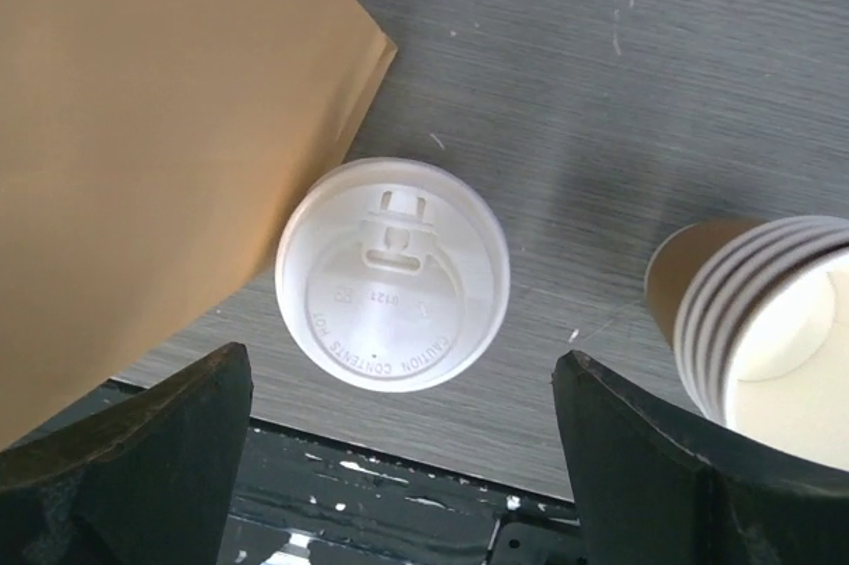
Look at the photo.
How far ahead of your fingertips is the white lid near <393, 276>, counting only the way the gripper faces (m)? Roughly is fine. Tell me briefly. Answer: The axial distance from the jaws to the white lid near <393, 276> is 0.06 meters.
